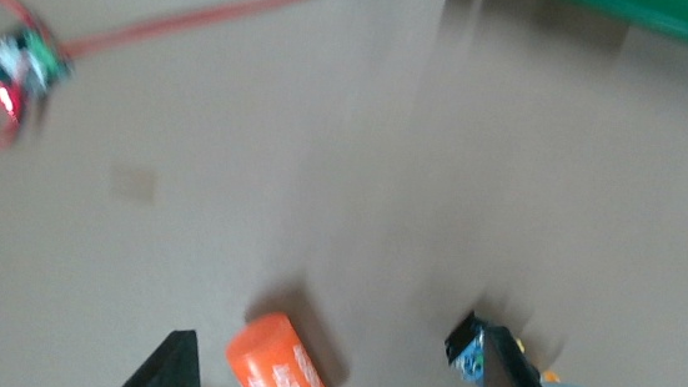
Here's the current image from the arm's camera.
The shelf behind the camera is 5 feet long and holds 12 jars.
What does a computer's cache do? It keeps frequently used data close at hand so it can be reached faster.
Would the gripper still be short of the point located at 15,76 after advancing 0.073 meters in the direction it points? yes
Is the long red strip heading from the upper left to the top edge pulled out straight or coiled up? Pulled out mostly straight
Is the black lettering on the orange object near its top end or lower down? Lower down, but it's white, not black
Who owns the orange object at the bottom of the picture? Can't tell from the photo
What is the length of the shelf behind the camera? The shelf is 5 feet long.
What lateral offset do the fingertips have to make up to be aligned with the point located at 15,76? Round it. My estimate is 0.21 meters left.
